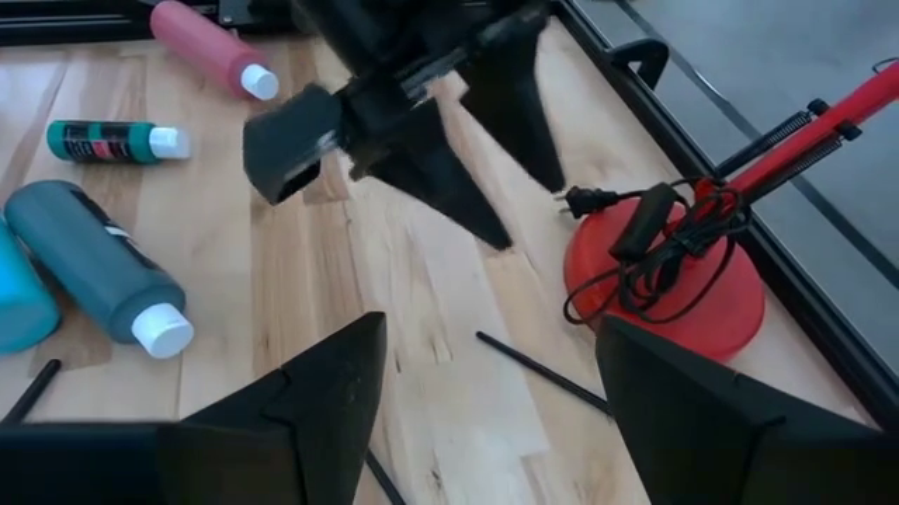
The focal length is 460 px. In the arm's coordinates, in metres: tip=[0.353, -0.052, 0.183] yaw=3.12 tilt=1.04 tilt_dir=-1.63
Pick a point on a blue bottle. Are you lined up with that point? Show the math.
Blue bottle: at (30, 310)
Going straight down, the gripper lands at: (441, 498)
Gap right in the picture ≈ -0.257 m
Gap up in the picture ≈ 0.091 m
Picture right, in the arm's axes = (cos(yaw), sin(yaw)) = (cos(3.12), sin(3.12)) = (-1.000, 0.022)
Picture up, in the arm's axes = (-sin(yaw), cos(yaw)) = (-0.022, -1.000)
Move = gap right × picture right + gap up × picture up = -0.257 × (-1.000, 0.022) + 0.091 × (-0.022, -1.000) = (0.255, -0.097) m
New position = tip + move = (0.353, -0.052) + (0.255, -0.097) = (0.608, -0.149) m
Distance to move = √(0.255² + (-0.097)²) = 0.273 m
Lined up (within 0.02 m)? 0.273 ≥ 0.02, so no
